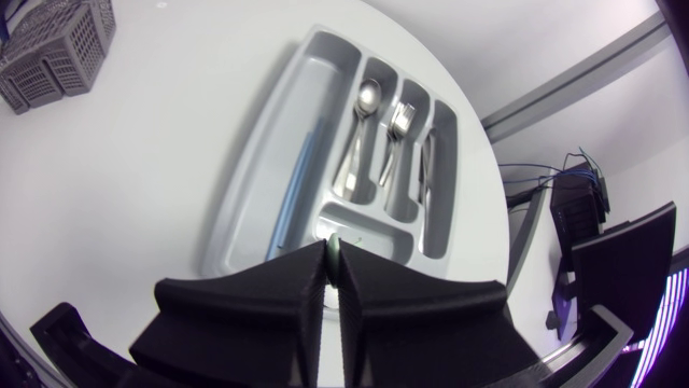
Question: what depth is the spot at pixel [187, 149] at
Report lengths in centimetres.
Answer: approximately 24.3 centimetres

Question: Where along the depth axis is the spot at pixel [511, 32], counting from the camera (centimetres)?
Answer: approximately 45.1 centimetres

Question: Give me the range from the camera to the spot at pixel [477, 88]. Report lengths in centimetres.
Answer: approximately 68.6 centimetres

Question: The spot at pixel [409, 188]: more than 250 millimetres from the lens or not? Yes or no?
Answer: yes

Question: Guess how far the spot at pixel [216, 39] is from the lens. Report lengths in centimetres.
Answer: approximately 29.5 centimetres

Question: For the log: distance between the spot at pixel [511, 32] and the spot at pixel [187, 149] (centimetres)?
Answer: approximately 78.8 centimetres

